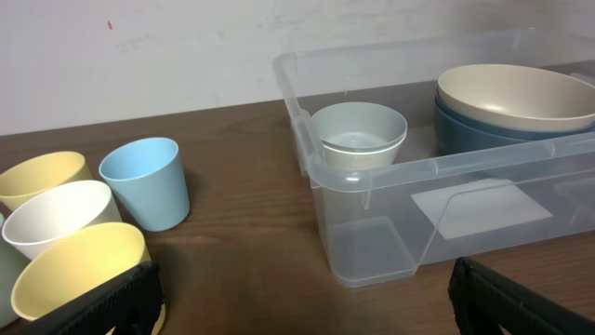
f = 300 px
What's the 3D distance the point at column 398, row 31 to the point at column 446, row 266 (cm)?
about 45.9 cm
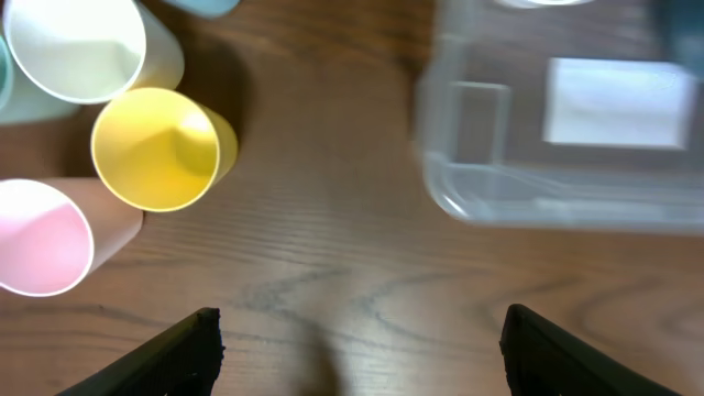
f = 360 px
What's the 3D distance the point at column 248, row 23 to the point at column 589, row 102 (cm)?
about 29.8 cm
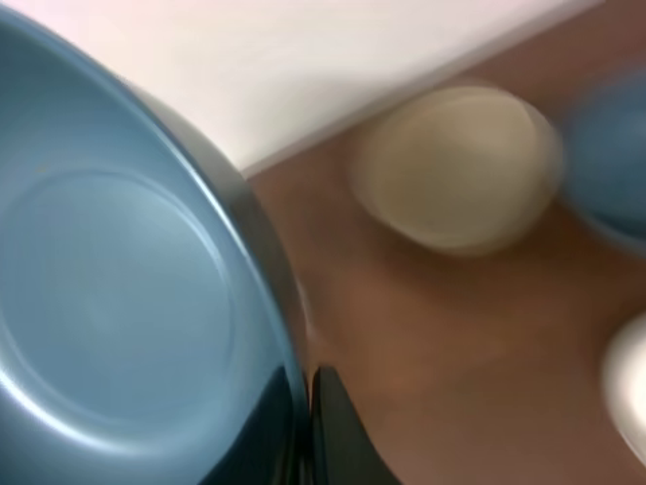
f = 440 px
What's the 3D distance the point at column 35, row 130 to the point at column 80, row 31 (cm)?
about 37.3 cm
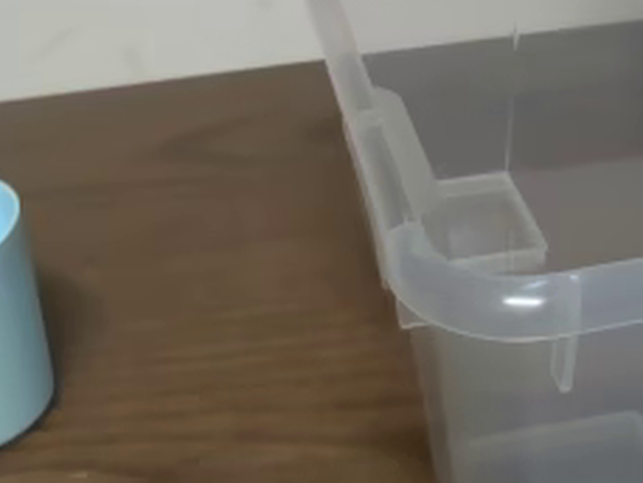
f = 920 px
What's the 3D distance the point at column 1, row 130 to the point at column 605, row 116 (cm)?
about 35.8 cm
